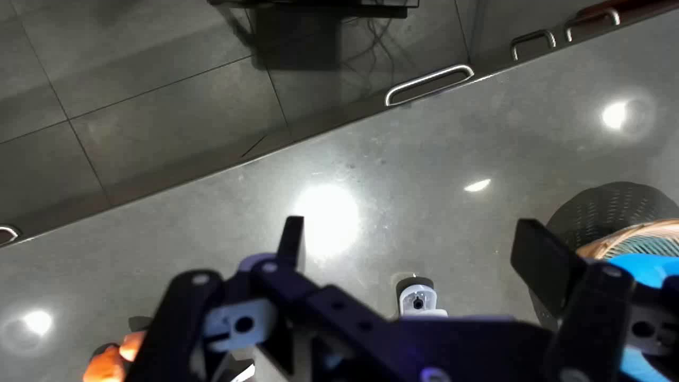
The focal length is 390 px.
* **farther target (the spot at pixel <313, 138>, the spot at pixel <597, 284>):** the spot at pixel <313, 138>
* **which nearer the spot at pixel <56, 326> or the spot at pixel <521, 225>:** the spot at pixel <521, 225>
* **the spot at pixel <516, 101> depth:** 32.5 centimetres
